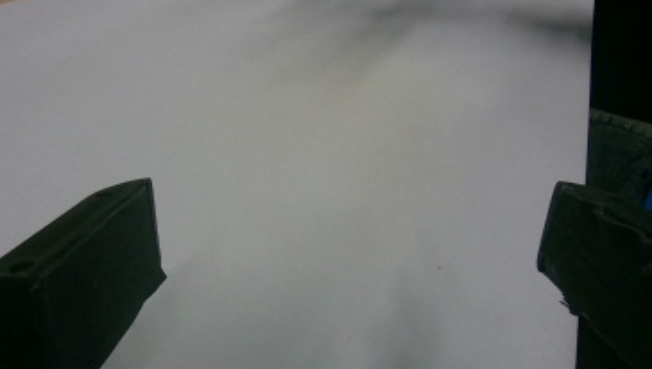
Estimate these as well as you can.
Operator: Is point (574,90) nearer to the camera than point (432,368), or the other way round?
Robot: Point (432,368)
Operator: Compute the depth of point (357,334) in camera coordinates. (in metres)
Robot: ~0.154 meters
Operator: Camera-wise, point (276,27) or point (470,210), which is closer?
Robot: Point (470,210)
